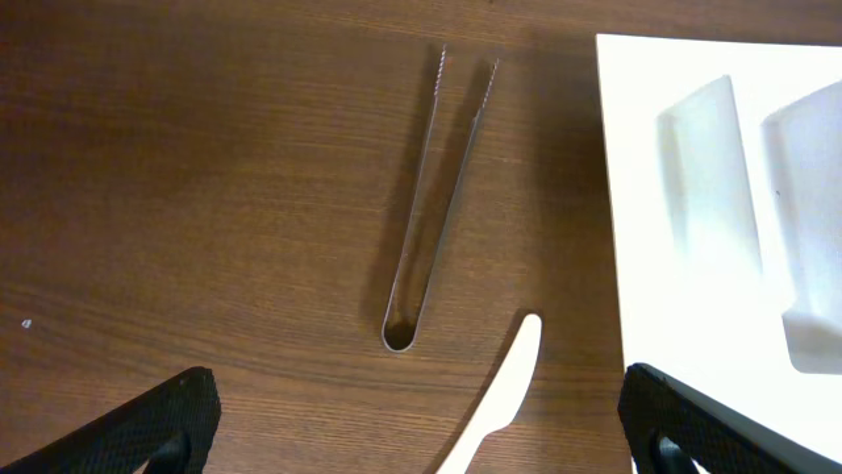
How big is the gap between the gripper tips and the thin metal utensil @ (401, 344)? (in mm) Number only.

189

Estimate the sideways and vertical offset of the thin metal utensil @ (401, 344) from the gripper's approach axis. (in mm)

left 13 / down 114

